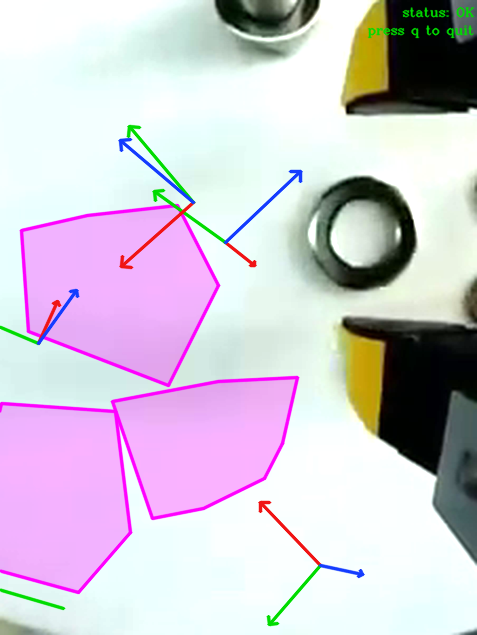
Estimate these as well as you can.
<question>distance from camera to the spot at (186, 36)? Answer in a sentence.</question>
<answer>I'd estimate 13.4 centimeters.</answer>
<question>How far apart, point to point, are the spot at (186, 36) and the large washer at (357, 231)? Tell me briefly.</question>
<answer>Around 9.0 centimeters, point to point.</answer>
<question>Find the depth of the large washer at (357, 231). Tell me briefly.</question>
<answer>Maybe 14.0 centimeters.</answer>
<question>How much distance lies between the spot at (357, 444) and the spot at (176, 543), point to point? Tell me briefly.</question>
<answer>Approximately 8.4 centimeters.</answer>
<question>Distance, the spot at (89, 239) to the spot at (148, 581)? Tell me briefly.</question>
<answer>Around 15.3 centimeters, point to point.</answer>
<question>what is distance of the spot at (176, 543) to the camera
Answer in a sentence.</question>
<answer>The camera is 17.0 centimeters from the spot at (176, 543).</answer>
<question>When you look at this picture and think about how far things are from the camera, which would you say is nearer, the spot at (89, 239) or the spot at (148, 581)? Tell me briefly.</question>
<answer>The spot at (89, 239), it seems.</answer>
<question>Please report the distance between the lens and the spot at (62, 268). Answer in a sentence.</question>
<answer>Its depth is about 15.6 centimeters.</answer>
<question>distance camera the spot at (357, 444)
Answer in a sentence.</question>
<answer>The camera is 15.2 centimeters from the spot at (357, 444).</answer>
